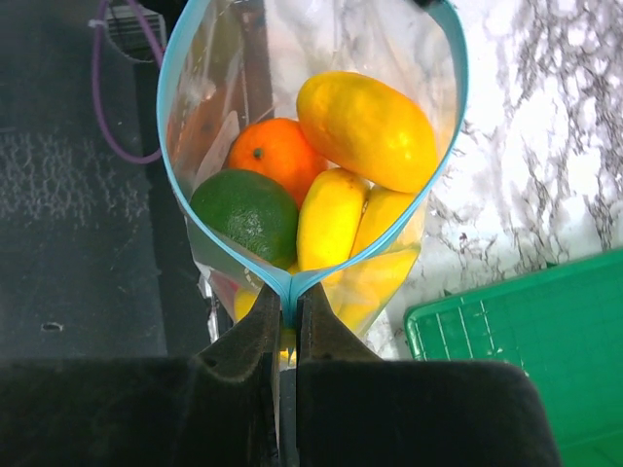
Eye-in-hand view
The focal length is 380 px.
Question: In terms of distance to the camera, which is greater: the spot at pixel (250,400) or the spot at pixel (449,243)?
Answer: The spot at pixel (449,243)

Question: What's the distance to the spot at pixel (307,56) from the camera position?
Answer: About 441 mm

Question: The spot at pixel (250,107) — depth?
Answer: About 442 mm

